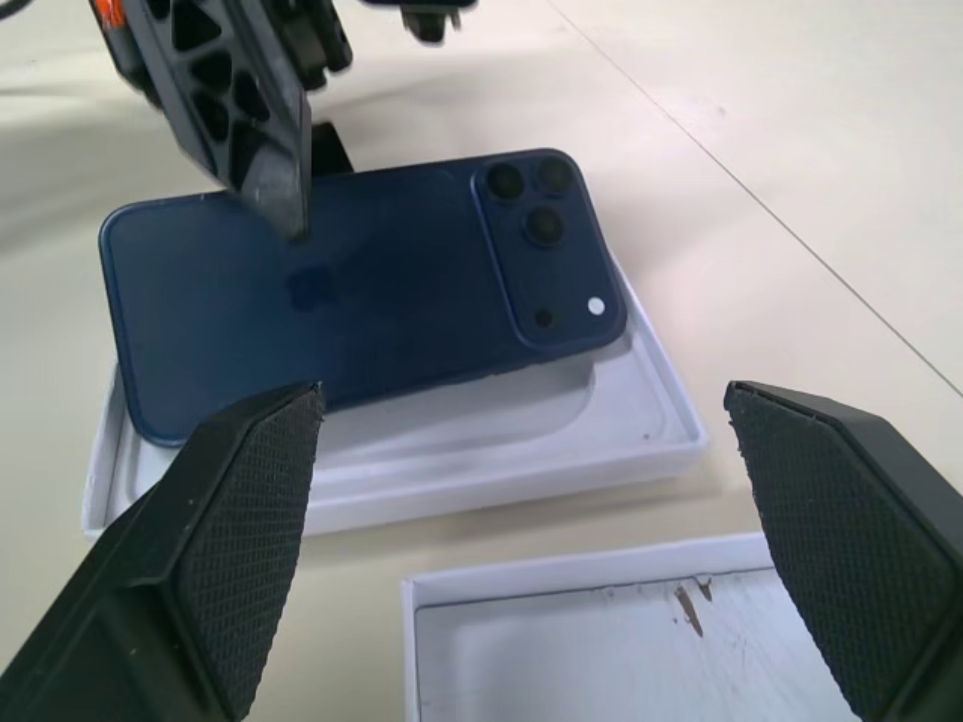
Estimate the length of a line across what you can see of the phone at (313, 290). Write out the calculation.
True size ≈ 15.2 cm
Endpoints: (115, 333), (599, 230)
Size in the image = √((599 − 115)² + (333 − 230)²) = 495 px
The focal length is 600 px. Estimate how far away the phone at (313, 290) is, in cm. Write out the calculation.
Depth = focal length × true size / size in the image = 600 × 15.2 / 495 = 18.4 cm
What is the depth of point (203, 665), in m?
0.06
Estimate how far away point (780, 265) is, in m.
0.26
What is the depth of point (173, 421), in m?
0.16
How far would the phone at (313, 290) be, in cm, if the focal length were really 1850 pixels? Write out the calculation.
Depth = focal length × true size / size in the image = 1850 × 15.2 / 495 = 56.8 cm
